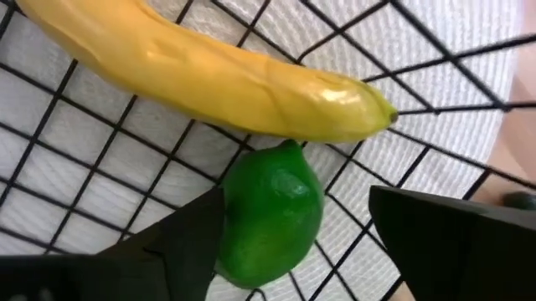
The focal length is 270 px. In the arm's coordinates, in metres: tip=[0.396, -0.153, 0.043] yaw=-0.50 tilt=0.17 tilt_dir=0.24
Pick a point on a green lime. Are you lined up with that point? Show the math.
Green lime: at (270, 212)
Going straight down, the gripper lands at: (298, 196)
Offset right in the image ≈ -0.012 m
Offset up in the image ≈ -0.004 m
Image right, in the arm's axes = (cos(yaw), sin(yaw)) = (cos(-0.50), sin(-0.50)) = (0.878, -0.479)
Image up, in the arm's axes = (-sin(yaw), cos(yaw)) = (0.479, 0.878)
Move = offset right * image right + offset up * image up = -0.012 * (0.878, -0.479) + (-0.004) * (0.479, 0.878) = (-0.012, 0.002) m
New position = tip + move = (0.396, -0.153) + (-0.012, 0.002) = (0.384, -0.151) m
Distance to move = sqrt((-0.012)^2 + 0.002^2) = 0.012 m
Lined up (within 0.02 m)? 0.012 < 0.02, so yes
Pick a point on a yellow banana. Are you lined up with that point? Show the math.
Yellow banana: at (209, 71)
Going straight down, the gripper lands at: (298, 196)
Offset right in the image ≈ -0.033 m
Offset up in the image ≈ 0.048 m
Image right, in the arm's axes = (cos(yaw), sin(yaw)) = (cos(-0.50), sin(-0.50)) = (0.878, -0.479)
Image up, in the arm's axes = (-sin(yaw), cos(yaw)) = (0.479, 0.878)
Move = offset right * image right + offset up * image up = -0.033 * (0.878, -0.479) + 0.048 * (0.479, 0.878) = (-0.006, 0.058) m
New position = tip + move = (0.396, -0.153) + (-0.006, 0.058) = (0.390, -0.095) m
Distance to move = sqrt((-0.006)^2 + 0.058^2) = 0.058 m
Lined up (within 0.02 m)? 0.058 >= 0.02, so no
